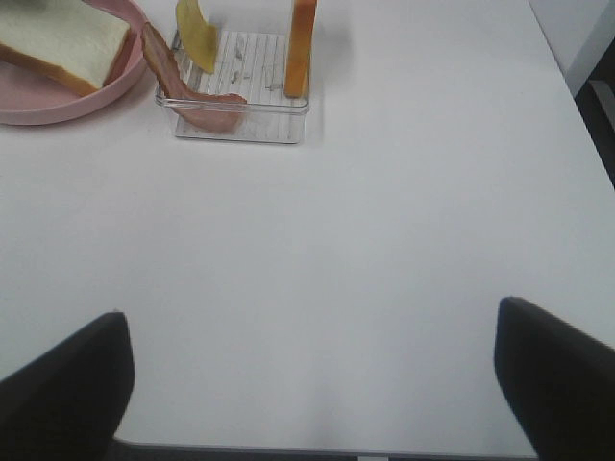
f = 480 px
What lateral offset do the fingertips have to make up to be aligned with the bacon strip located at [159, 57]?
left 11.9 centimeters

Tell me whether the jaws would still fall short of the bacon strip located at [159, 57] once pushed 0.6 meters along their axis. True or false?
false

